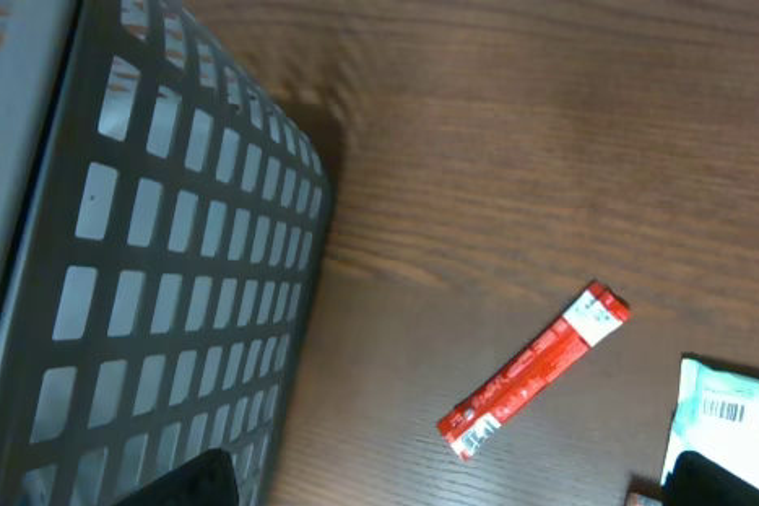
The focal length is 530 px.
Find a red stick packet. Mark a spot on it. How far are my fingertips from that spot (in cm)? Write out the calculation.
Where the fingertips would meet: pixel (440, 480), depth ≈ 9.5 cm
Red stick packet: pixel (592, 318), depth ≈ 36.5 cm
Forward = object depth − fingertip depth = 36.5 − 9.5 = 27.0 cm
Right of the fingertips ≈ 10.2 cm
Down from the fingertips ≈ -1.6 cm
Distance = √(forward² + right² + down²) = √(27.0² + 10.2² + (-1.6)²) = 28.9 cm
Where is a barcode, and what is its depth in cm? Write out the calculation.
Position in the image: (472, 438)
Edge pixels: (465, 447), (494, 418)
Size in the image = √((494 − 465)² + (447 − 418)²) = 41 px
True size ≈ 3.1 cm
Distance = focal length × true size / size in the image = 530 × 3.1 / 41 = 40.1 cm
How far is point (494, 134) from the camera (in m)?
0.393
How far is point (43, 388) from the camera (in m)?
0.175
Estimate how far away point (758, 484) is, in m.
0.332
